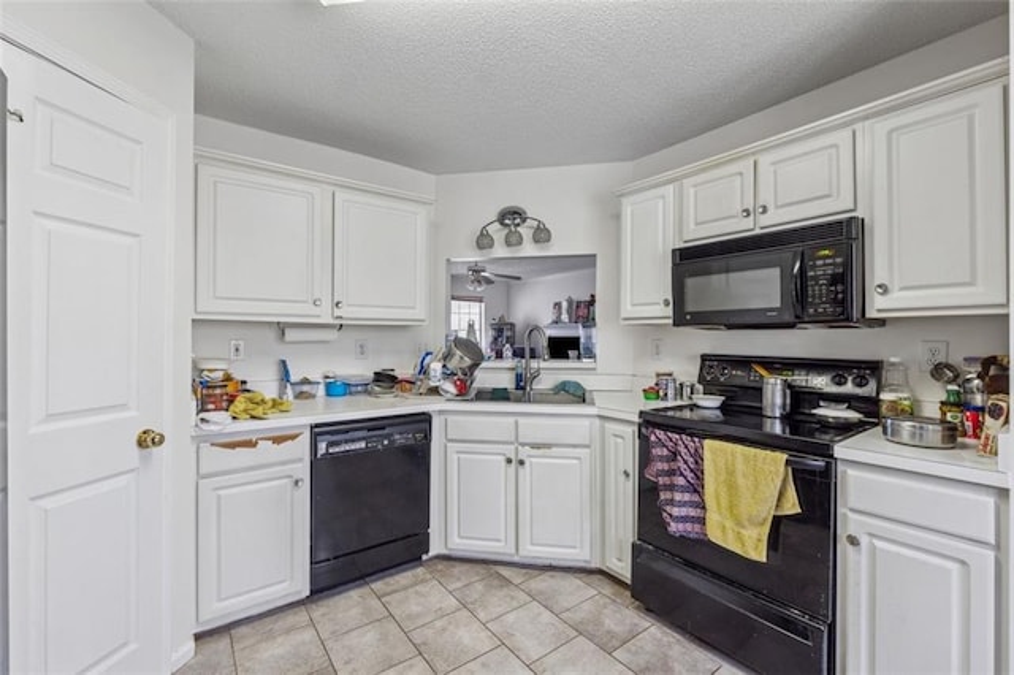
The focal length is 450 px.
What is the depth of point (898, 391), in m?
1.768
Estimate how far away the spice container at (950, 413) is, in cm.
156.0
